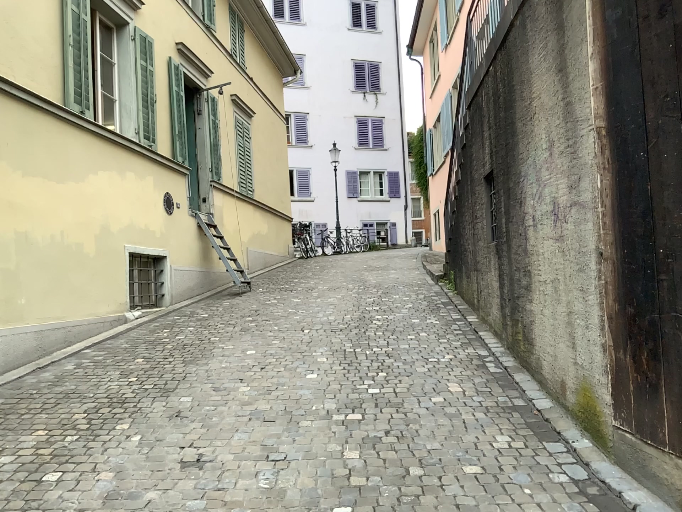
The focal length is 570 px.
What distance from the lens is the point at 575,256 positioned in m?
3.40

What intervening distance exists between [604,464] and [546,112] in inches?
88.5

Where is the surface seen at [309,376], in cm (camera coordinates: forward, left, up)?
(486, 23, -103)

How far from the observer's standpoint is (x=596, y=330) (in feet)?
10.4

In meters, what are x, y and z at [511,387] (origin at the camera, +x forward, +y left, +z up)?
(4.46, -1.39, -1.03)

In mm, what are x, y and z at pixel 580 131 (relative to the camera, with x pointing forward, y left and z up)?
(3262, -1414, 723)

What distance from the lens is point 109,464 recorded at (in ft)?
10.6

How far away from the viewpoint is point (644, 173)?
2646mm

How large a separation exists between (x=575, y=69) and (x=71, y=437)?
12.6 ft

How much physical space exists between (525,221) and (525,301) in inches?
25.6

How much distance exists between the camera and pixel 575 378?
11.5 ft

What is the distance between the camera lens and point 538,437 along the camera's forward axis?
138 inches

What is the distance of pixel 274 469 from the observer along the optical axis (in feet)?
10.3

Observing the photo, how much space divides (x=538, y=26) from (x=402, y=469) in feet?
10.2

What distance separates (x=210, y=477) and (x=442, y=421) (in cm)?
157

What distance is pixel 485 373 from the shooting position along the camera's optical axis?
4.80 m

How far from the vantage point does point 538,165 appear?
409 centimetres
